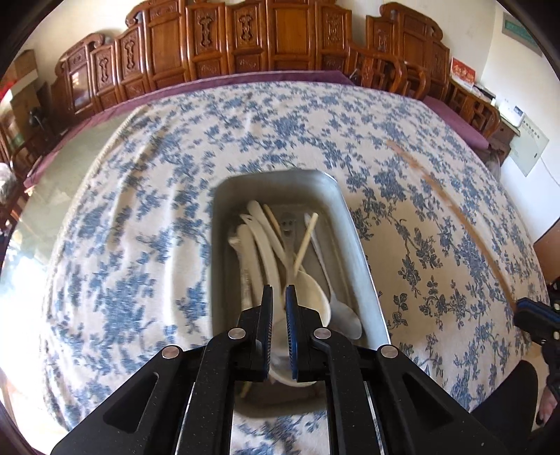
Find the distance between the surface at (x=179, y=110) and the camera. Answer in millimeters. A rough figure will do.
416 millimeters
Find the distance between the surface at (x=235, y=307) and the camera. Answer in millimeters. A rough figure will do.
186 millimeters
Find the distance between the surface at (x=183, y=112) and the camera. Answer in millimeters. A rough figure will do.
409 millimeters
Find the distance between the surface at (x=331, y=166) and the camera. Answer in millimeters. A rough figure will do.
296 millimeters
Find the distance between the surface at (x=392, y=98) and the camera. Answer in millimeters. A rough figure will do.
508 millimeters
